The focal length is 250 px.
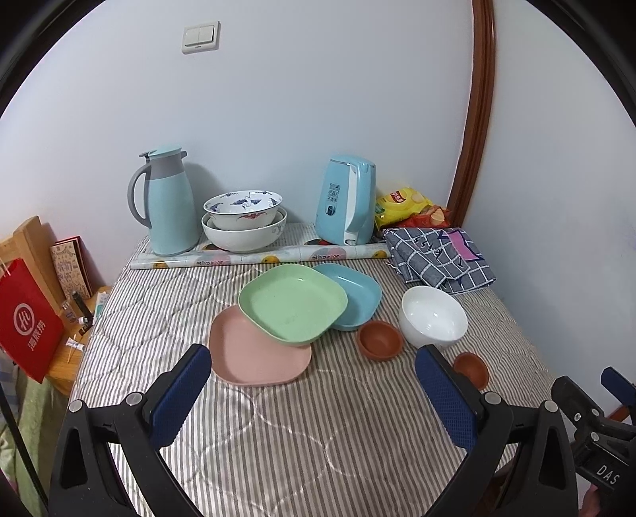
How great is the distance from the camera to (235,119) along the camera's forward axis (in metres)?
0.481

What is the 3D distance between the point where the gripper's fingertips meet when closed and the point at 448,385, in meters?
0.075

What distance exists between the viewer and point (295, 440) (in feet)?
0.805

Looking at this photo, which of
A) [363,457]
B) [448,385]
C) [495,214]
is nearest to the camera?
[448,385]

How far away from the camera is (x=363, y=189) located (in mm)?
454

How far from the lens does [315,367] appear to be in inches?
13.09

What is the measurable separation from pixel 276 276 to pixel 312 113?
42.5 cm

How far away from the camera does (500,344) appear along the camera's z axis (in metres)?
0.375

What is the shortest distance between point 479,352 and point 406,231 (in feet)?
1.041

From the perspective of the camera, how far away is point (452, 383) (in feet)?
0.247

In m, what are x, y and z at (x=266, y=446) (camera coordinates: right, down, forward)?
(-0.057, 0.202, 0.235)

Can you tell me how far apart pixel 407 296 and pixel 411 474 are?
10.95 inches

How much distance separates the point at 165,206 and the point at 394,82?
65.6 centimetres

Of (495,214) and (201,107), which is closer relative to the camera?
(201,107)

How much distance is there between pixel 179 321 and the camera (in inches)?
14.43

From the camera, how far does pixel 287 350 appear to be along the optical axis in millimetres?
340

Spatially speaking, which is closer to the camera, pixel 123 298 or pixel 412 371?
pixel 412 371

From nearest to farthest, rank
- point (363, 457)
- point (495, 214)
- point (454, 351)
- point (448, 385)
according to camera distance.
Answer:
point (448, 385), point (363, 457), point (454, 351), point (495, 214)

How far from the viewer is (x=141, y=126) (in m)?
0.414

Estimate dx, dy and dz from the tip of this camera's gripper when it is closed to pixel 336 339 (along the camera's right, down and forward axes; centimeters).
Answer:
(3.5, 6.4, 24.5)

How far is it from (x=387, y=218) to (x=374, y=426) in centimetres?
49.8

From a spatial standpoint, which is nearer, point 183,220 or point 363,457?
point 363,457

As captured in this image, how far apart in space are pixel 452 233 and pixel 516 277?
0.821ft

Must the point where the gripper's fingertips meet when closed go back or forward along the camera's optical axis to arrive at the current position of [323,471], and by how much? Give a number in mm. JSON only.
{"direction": "forward", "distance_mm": 85}

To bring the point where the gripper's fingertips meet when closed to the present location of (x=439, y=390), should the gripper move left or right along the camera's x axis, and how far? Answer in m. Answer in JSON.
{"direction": "right", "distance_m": 0.051}

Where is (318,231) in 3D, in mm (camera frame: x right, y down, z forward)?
(12, -111, 598)

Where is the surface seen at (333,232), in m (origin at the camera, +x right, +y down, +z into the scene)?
(0.045, -0.102, 0.565)
